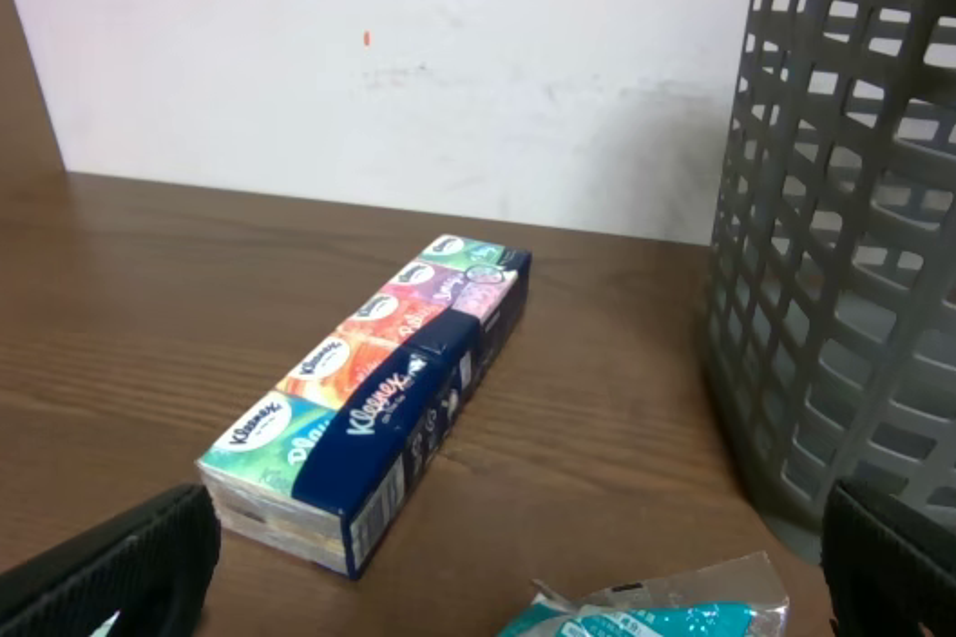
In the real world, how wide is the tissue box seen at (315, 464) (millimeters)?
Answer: approx. 86 mm
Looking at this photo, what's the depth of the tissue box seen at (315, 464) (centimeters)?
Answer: approx. 25.2 cm
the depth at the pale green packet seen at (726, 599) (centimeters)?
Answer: approx. 18.1 cm
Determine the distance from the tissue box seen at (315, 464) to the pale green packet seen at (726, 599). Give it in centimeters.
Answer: approx. 16.6 cm
